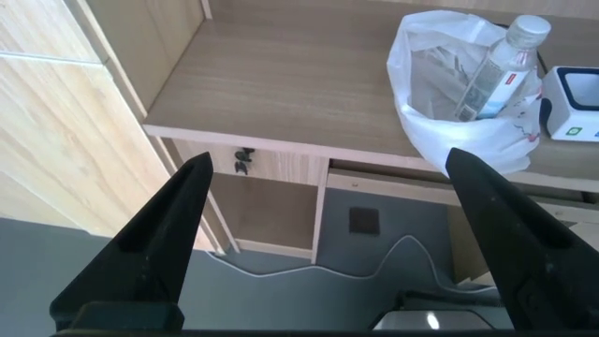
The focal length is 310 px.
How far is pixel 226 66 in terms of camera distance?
1.914 ft

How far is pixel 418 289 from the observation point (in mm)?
1036

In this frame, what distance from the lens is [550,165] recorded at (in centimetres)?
47.4

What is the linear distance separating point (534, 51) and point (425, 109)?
174 millimetres

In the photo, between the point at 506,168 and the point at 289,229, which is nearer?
the point at 506,168

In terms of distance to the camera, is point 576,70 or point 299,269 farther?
point 299,269

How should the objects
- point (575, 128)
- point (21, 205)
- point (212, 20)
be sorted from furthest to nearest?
point (21, 205), point (212, 20), point (575, 128)

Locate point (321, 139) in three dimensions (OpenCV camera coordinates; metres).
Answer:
(0.036, -0.056, 0.488)

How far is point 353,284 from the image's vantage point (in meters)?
1.039

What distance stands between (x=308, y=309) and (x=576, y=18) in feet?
3.407

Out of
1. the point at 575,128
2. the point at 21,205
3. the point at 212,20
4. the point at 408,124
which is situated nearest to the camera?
the point at 408,124

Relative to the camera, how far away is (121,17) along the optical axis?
1.416ft

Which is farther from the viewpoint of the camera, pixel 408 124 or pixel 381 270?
pixel 381 270

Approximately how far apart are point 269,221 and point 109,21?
2.366 ft

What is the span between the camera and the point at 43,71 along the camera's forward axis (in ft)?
1.481

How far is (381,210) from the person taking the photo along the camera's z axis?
1.195m

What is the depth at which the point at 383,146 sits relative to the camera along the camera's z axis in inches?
19.07

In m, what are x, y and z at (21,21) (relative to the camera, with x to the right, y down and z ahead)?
(-0.346, -0.194, 0.387)

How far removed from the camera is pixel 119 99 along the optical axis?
0.474 metres

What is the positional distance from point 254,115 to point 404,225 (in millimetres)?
850

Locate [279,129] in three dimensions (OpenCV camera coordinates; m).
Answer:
(-0.030, -0.074, 0.497)

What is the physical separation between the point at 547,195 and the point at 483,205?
59.5 centimetres

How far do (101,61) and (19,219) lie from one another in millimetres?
983
